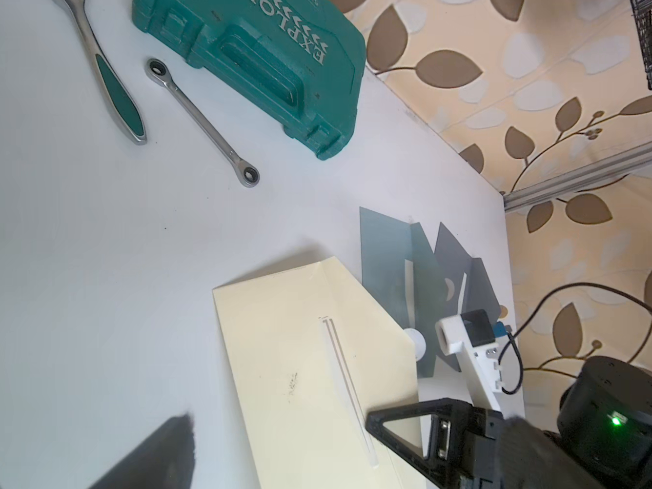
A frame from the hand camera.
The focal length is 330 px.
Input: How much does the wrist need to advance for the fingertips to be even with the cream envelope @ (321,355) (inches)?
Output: 7.0 in.
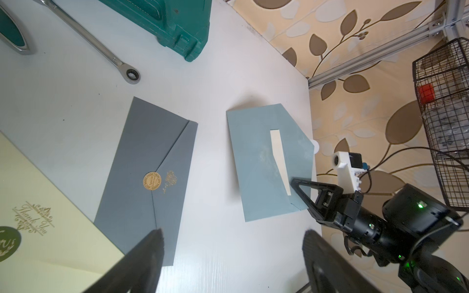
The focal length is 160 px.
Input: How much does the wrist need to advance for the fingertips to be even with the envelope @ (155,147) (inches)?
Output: 6.5 in.
